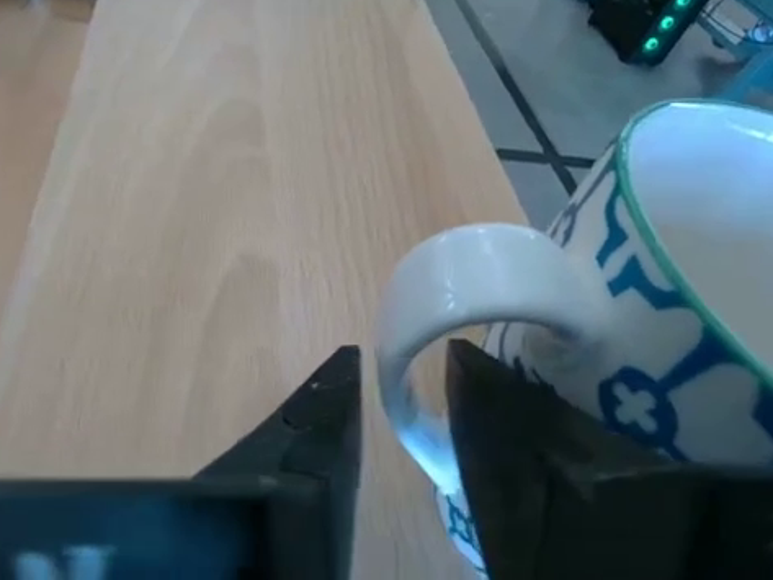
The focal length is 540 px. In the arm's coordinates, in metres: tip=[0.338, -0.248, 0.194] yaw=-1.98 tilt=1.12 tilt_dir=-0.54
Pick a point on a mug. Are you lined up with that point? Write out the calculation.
Mug: at (674, 309)
Going straight down, the gripper lands at: (392, 377)
Error right in the picture ≈ 0.019 m
Error up in the picture ≈ -0.018 m (measured in the arm's xy plane; from this camera angle, the point appears above the landing spot)
Picture right, in the arm's axes = (cos(yaw), sin(yaw)) = (cos(-1.98), sin(-1.98)) = (-0.398, -0.917)
Picture up, in the arm's axes = (-sin(yaw), cos(yaw)) = (0.917, -0.398)
Move = error right * picture right + error up * picture up = 0.019 * (-0.398, -0.917) + (-0.018) * (0.917, -0.398) = (-0.024, -0.010) m
Goal = tip + move = (0.338, -0.248) + (-0.024, -0.010) = (0.314, -0.258) m
Distance to move = sqrt((-0.024)^2 + (-0.010)^2) = 0.026 m
Lined up (within 0.02 m)? 0.026 >= 0.02, so no
